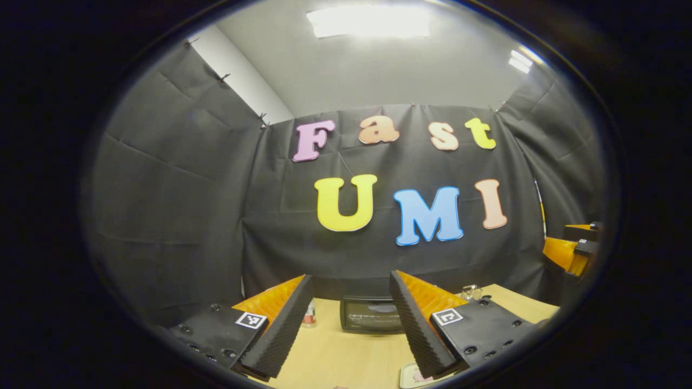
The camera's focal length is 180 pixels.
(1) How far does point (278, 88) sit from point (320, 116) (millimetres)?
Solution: Around 1727 mm, point to point.
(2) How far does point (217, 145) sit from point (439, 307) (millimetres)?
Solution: Around 1255 mm, point to point.
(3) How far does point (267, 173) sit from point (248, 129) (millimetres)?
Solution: Around 485 mm, point to point.
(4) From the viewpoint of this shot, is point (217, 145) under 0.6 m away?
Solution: No.
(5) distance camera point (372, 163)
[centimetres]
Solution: Estimated at 98.8 cm.
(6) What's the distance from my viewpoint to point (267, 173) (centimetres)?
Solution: Its depth is about 109.7 cm.
